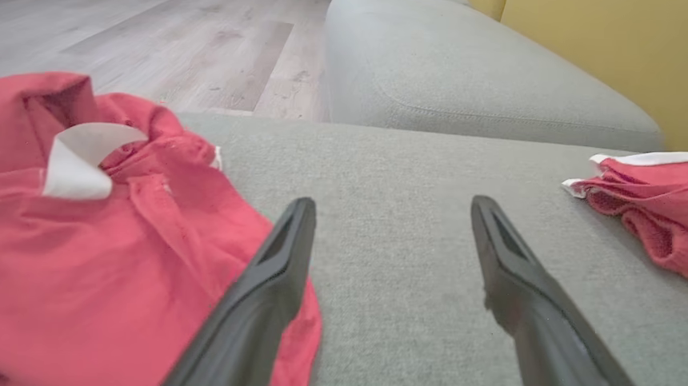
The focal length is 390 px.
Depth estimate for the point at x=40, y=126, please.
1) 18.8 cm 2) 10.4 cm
1
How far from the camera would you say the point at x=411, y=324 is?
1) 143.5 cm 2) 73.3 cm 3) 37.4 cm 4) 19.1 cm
4
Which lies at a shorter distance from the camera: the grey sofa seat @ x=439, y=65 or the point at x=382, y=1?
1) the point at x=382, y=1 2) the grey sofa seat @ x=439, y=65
2
